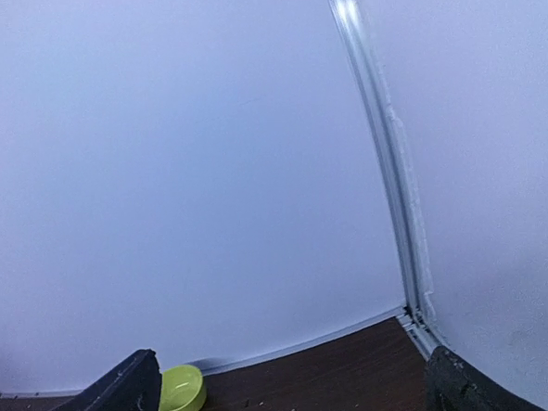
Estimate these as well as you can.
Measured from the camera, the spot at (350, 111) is 46.8 centimetres away.
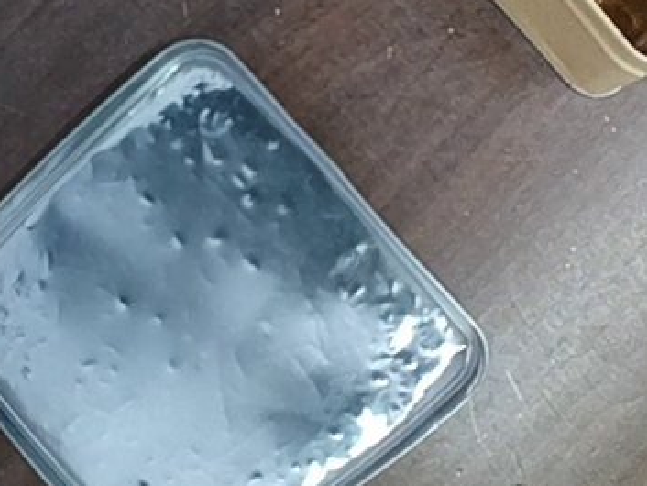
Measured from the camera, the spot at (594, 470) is 25.9 centimetres away.
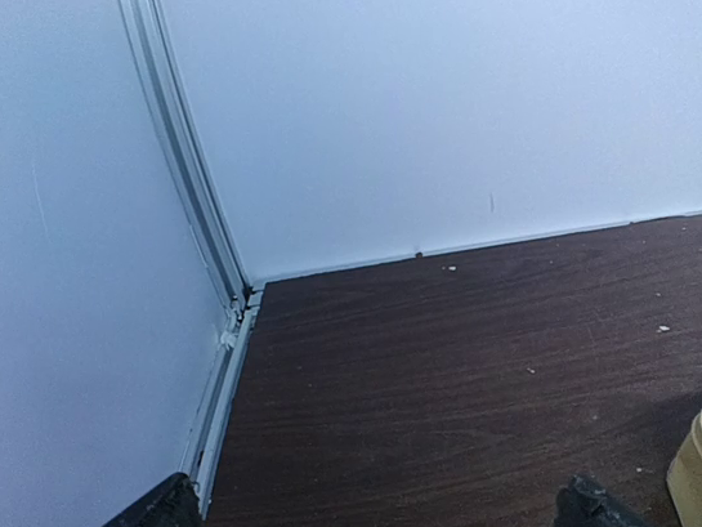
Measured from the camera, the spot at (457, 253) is 45.6 centimetres away.
